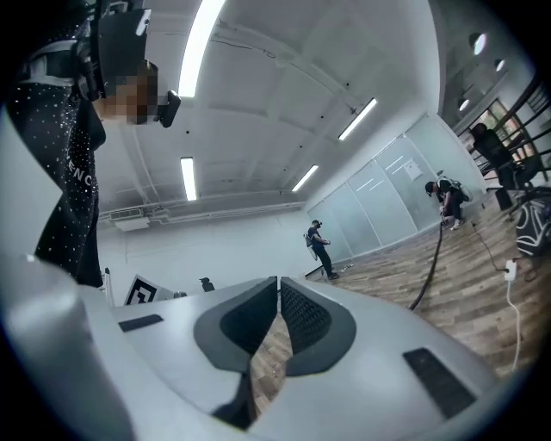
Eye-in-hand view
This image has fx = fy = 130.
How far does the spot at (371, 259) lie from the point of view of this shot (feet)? Around 10.1 ft.
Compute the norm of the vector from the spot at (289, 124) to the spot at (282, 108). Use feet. I get 1.7 ft.
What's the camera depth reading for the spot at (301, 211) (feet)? 20.1 ft, roughly.
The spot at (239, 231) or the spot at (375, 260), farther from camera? It would be the spot at (239, 231).
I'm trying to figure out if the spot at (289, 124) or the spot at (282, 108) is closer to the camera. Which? the spot at (282, 108)
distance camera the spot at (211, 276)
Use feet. Maybe 11.3 ft.
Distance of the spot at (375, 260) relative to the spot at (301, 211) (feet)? Looks like 12.6 ft.
